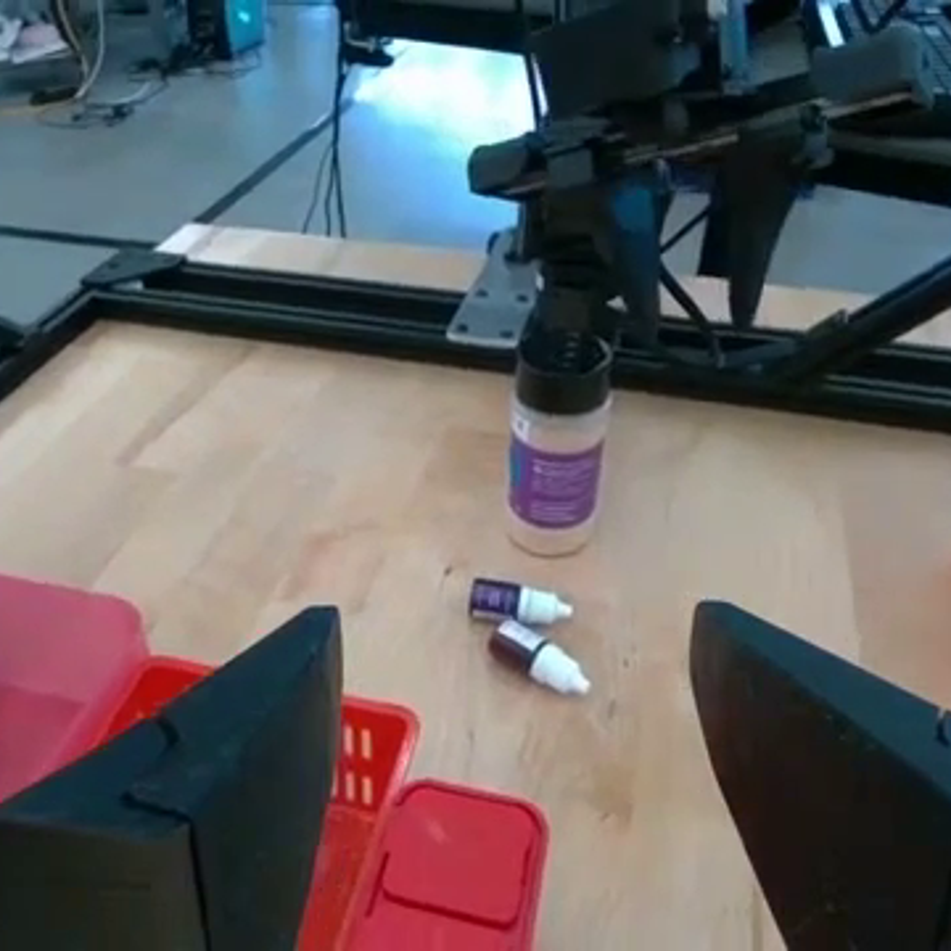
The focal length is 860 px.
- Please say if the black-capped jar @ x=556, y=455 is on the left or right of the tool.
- Confirmed: right.
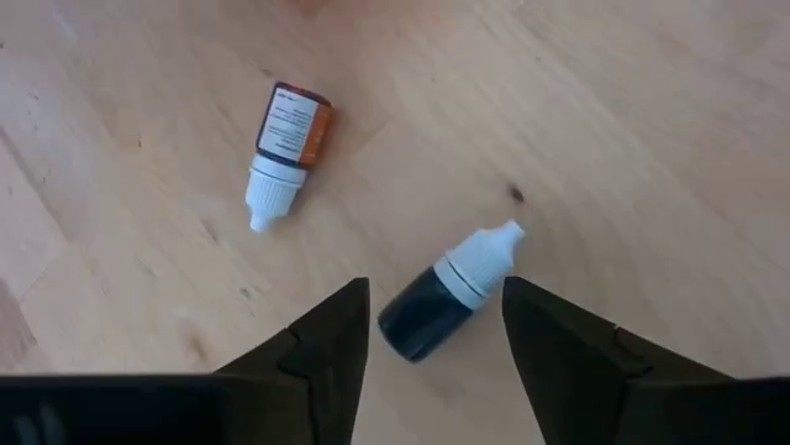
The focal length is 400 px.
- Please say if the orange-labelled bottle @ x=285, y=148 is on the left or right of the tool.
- Confirmed: left.
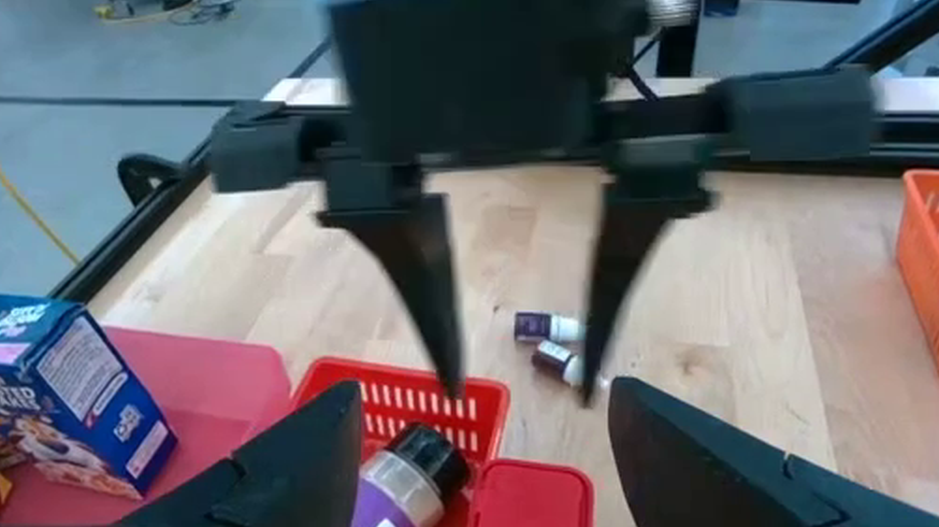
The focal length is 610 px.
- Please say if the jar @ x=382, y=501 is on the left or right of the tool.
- Confirmed: left.
